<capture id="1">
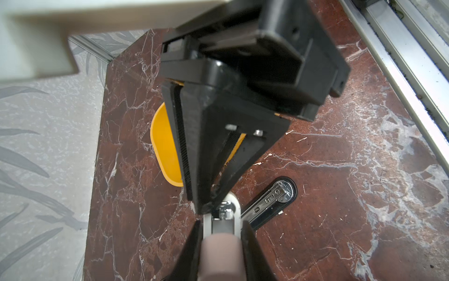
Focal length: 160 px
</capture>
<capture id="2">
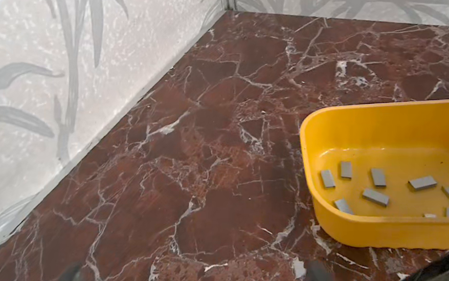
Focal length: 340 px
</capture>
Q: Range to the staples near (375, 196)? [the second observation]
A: 0.444 m
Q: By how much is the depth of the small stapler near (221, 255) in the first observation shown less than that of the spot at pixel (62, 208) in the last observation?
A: 0.429 m
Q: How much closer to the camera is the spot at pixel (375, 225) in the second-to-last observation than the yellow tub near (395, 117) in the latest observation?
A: 0.289 m
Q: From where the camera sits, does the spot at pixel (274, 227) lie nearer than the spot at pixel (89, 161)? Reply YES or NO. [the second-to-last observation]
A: YES
